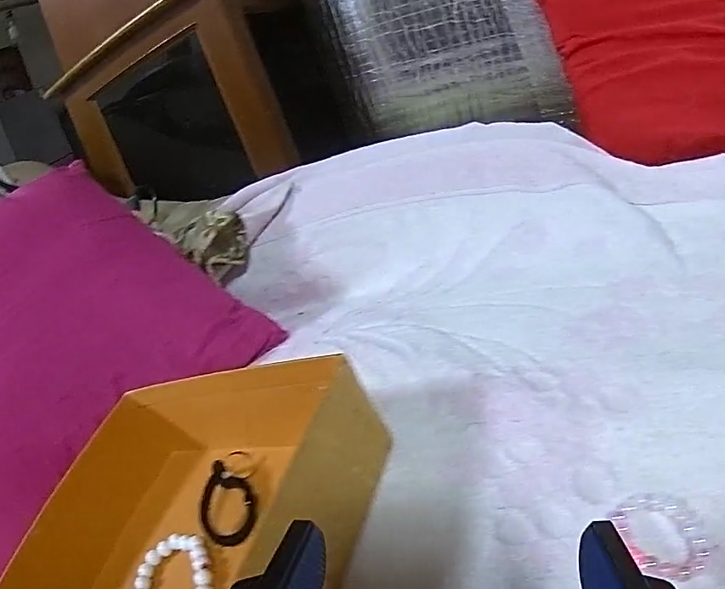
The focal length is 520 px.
### What's the z-distance of the spot at pixel x=165, y=384 from the camera? Reply in plain English.
Judging by eye, the spot at pixel x=165, y=384 is 32.7cm from the camera.

### What's the z-distance of the spot at pixel x=594, y=462 from the camera? Reply in plain English.
Judging by eye, the spot at pixel x=594, y=462 is 21.3cm from the camera.

### What's the z-distance of the spot at pixel x=109, y=314 from the camera? Reply in plain English.
Judging by eye, the spot at pixel x=109, y=314 is 41.6cm from the camera.

### What's the z-distance of the spot at pixel x=36, y=375 from the camera? Reply in plain English.
Judging by eye, the spot at pixel x=36, y=375 is 36.0cm from the camera.

### What's the z-distance of the spot at pixel x=530, y=3 from the camera? Reply in plain English.
Judging by eye, the spot at pixel x=530, y=3 is 79.6cm from the camera.

